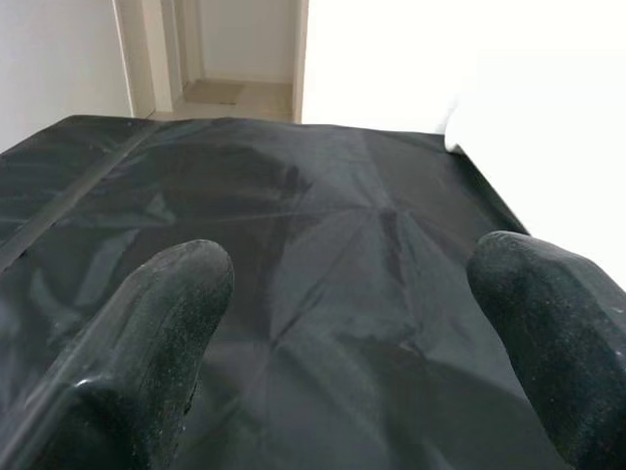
### pixel column 109, row 439 or pixel column 402, row 230 nearer to camera
Reply in plain English.
I'd say pixel column 109, row 439.

### What's the length of the vector from pixel column 314, row 406 to pixel column 306, row 222? A rough figure will do. Reply in plain English.
approx 16 centimetres

### Which of pixel column 306, row 222 and pixel column 535, row 257 is the camera farther from? Reply in plain English.
Pixel column 306, row 222 sits farther back.

### How much distance separates the camera from pixel column 253, row 216? A rough figure will do. Reply in plain English.
32 centimetres.

### Say the depth of pixel column 314, row 406. A rough figure will do. Reply in plain English.
It's roughly 19 centimetres from the lens.

